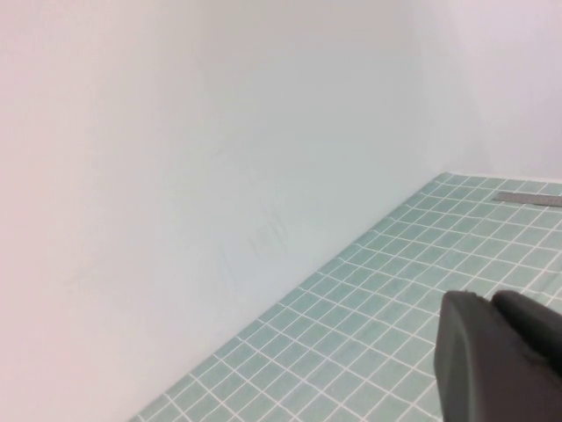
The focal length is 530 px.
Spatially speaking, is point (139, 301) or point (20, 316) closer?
point (20, 316)

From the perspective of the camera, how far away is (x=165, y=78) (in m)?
0.73

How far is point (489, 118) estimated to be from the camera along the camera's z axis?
3.576 ft

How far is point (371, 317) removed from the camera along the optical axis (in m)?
0.80

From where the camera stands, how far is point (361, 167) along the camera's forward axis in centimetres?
97.8

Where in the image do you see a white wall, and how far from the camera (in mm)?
[175, 175], 762 mm

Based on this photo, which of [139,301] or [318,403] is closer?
[318,403]

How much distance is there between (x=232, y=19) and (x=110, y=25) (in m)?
0.18

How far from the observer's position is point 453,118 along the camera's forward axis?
1.09m

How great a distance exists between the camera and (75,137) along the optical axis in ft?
2.20

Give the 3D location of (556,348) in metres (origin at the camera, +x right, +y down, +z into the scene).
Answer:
(0.045, 0.021, 0.087)

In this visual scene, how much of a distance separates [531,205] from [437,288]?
0.811 ft

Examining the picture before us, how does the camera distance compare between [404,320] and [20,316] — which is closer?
[20,316]

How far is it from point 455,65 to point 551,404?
1101 mm

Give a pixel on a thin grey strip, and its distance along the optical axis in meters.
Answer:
(527, 198), 0.923 meters

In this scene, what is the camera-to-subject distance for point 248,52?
79.7cm

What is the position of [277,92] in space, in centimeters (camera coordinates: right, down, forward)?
(-0.2, -20.0, 84.1)

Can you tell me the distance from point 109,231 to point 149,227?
0.189 feet

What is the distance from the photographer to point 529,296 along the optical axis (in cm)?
71.4
